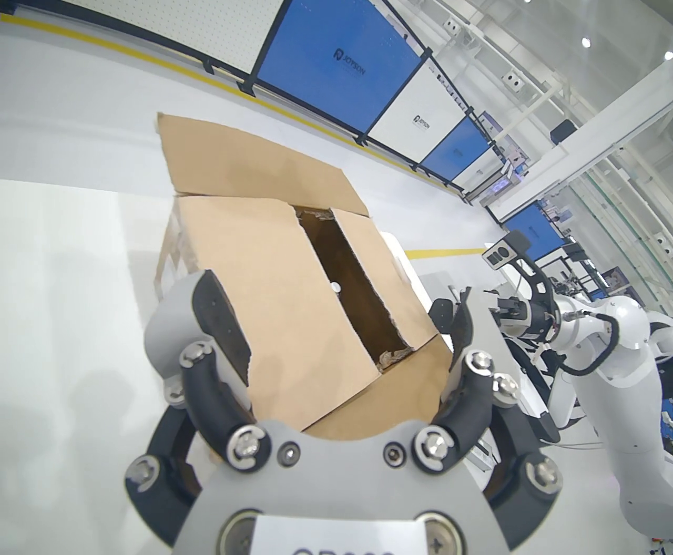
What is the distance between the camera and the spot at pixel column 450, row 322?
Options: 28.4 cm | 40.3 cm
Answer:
40.3 cm
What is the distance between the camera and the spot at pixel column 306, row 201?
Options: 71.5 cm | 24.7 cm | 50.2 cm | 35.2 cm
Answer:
35.2 cm
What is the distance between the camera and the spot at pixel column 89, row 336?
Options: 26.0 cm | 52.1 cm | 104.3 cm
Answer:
26.0 cm
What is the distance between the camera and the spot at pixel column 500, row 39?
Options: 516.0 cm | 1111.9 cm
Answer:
516.0 cm
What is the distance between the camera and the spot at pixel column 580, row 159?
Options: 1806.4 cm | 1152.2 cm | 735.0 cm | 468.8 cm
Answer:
468.8 cm
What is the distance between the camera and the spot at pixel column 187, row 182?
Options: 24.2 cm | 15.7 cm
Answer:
24.2 cm
